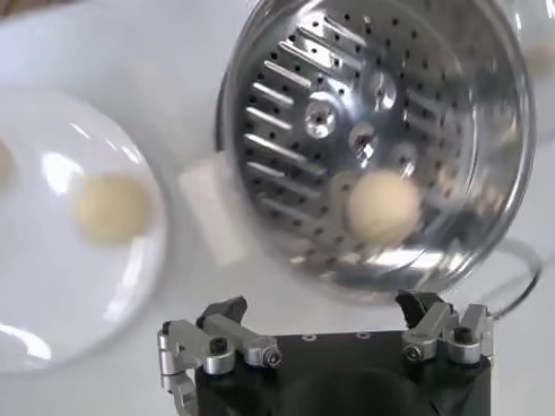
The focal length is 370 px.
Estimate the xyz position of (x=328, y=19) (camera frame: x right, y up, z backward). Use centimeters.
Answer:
(4.9, 17.9, -35.4)

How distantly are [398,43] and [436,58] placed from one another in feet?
0.154

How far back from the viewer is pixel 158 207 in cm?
46.2

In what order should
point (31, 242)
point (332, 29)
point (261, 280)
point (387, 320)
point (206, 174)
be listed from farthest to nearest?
point (387, 320) > point (261, 280) > point (31, 242) > point (332, 29) > point (206, 174)

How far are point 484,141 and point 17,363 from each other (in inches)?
23.19

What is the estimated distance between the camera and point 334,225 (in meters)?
0.375

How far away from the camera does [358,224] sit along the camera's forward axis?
0.353 metres

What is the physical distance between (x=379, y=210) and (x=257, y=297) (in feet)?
0.845

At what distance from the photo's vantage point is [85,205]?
45.2cm

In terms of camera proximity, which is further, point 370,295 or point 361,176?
point 361,176

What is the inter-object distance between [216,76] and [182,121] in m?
0.073

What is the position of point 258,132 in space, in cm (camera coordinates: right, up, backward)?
(-1.7, 7.0, -35.1)

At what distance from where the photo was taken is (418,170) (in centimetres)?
39.1

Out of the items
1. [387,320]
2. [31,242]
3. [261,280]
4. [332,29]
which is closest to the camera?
[332,29]

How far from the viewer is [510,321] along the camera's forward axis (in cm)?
59.0

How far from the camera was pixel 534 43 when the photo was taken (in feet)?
1.889

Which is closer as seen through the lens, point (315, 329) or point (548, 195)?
point (315, 329)

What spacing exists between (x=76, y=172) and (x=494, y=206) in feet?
1.508

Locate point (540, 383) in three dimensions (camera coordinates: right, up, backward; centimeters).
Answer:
(47.7, -31.8, -63.0)

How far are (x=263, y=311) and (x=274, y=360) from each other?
0.396m

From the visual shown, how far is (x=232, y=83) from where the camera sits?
280mm

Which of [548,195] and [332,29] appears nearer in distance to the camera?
[332,29]

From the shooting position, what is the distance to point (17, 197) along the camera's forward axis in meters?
0.439
